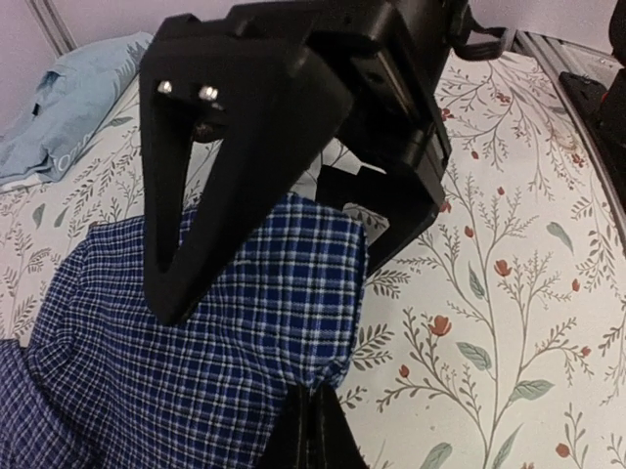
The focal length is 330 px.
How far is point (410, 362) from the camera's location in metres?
0.160

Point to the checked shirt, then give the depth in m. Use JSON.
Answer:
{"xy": [197, 371], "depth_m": 0.122}

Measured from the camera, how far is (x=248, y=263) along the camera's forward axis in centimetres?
11.9

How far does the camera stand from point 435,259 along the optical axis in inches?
7.47

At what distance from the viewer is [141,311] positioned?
15.1 cm

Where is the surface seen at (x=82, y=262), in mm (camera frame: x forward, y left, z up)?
(181, 147, -21)

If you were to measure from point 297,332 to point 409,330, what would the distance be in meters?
0.088

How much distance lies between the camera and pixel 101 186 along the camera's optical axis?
0.835 ft

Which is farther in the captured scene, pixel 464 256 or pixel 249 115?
pixel 464 256

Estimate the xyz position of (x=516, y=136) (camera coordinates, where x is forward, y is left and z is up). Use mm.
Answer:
(238, -175, 79)

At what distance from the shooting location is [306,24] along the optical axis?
2.81 inches

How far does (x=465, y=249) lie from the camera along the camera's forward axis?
0.625ft

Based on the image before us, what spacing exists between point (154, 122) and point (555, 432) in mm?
231

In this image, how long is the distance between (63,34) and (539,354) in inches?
29.26

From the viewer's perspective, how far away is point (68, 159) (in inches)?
10.52

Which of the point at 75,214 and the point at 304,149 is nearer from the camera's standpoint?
the point at 304,149

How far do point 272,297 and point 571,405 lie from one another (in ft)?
0.589

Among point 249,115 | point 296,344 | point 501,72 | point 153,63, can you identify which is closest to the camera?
point 249,115
